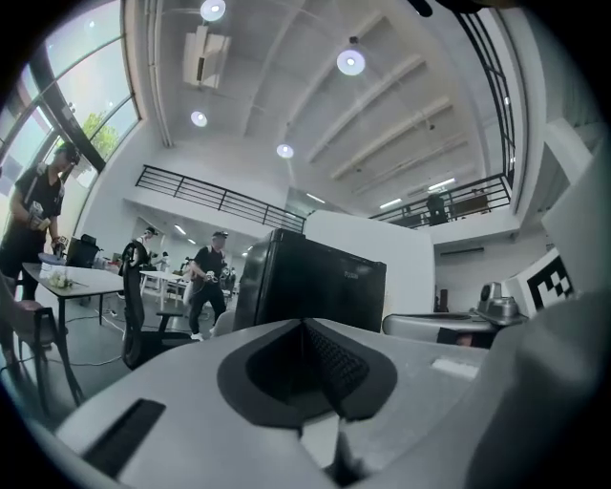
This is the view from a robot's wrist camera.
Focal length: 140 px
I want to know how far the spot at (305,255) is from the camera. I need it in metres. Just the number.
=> 0.31
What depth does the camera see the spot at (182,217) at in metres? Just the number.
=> 3.63
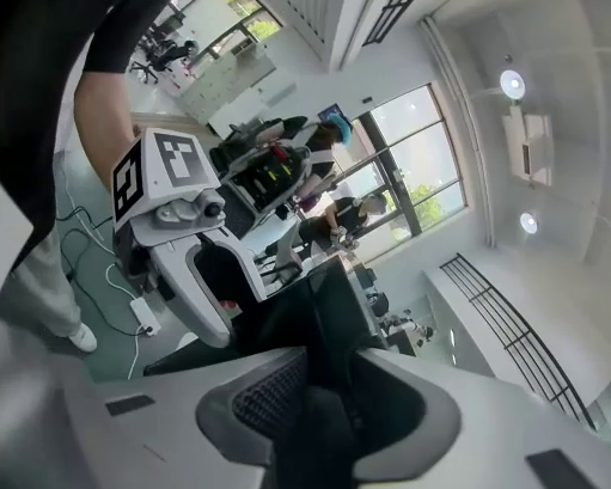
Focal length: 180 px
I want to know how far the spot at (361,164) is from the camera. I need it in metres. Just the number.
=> 4.07
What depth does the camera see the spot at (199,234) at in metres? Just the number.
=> 0.20
